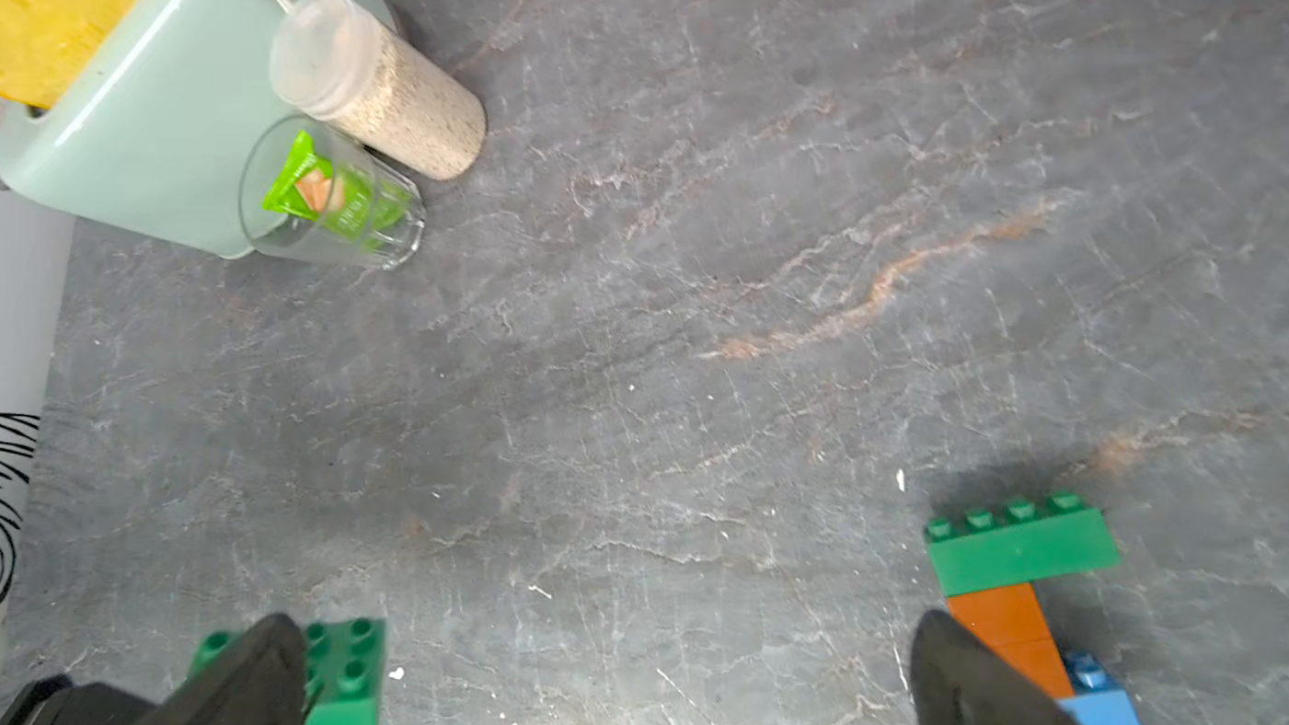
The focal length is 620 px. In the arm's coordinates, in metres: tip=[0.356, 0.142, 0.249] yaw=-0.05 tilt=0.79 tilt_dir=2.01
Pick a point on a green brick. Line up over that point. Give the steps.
Green brick: pixel (1021, 542)
Where the gripper would land: (818, 501)
Gap right in the picture ≈ 0.080 m
Gap up in the picture ≈ -0.008 m
Picture right, in the arm's axes = (cos(yaw), sin(yaw)) = (cos(-0.05), sin(-0.05)) = (0.999, -0.050)
Picture up, in the arm's axes = (-sin(yaw), cos(yaw)) = (0.050, 0.999)
Move = gap right × picture right + gap up × picture up = 0.080 × (0.999, -0.050) + (-0.008) × (0.050, 0.999) = (0.080, -0.012) m
Target = tip + move = (0.356, 0.142) + (0.080, -0.012) = (0.436, 0.130) m
Length of the move = √(0.080² + (-0.012)²) = 0.081 m
Lined up before the move (within 0.02 m)? 0.081 ≥ 0.02, so no
